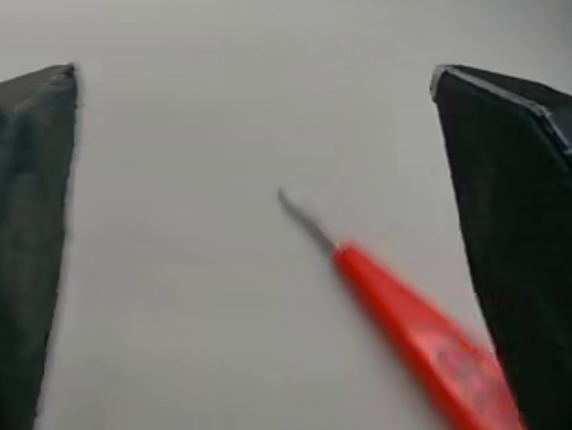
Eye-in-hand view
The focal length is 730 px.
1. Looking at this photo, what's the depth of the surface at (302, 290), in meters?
0.160 meters.
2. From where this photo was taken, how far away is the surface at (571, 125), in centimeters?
7.2 centimeters.
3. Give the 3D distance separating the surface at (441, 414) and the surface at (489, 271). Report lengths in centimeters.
7.5 centimeters.
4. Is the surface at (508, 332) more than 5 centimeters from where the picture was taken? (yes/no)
Yes.
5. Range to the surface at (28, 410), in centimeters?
7.0 centimeters.
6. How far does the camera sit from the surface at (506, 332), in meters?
0.081 meters.
